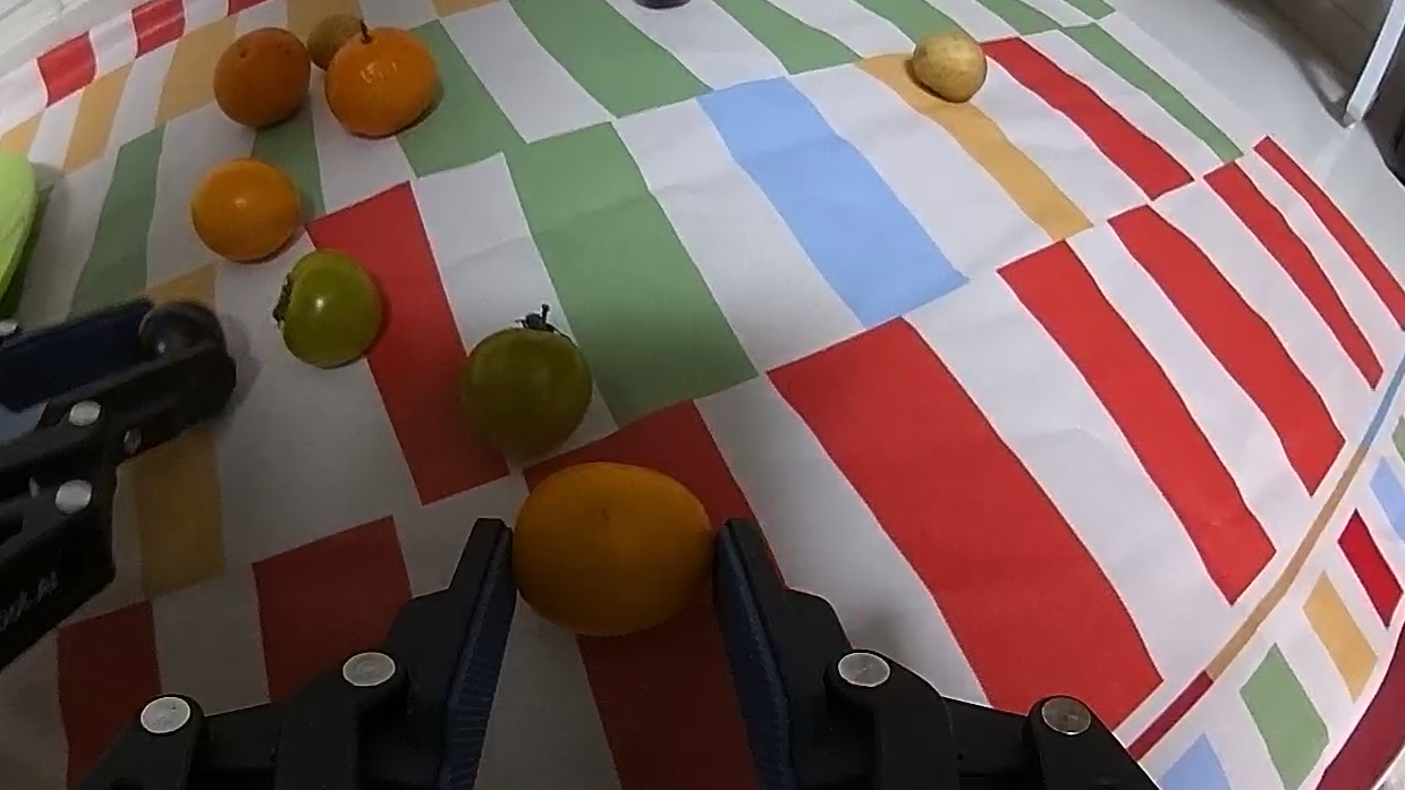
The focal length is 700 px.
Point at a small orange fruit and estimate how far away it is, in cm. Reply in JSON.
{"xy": [614, 546], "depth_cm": 10.8}
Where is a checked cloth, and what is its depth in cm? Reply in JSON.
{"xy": [830, 205], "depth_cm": 19.9}
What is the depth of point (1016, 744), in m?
0.063
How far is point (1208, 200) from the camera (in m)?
0.198
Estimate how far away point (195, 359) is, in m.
0.145
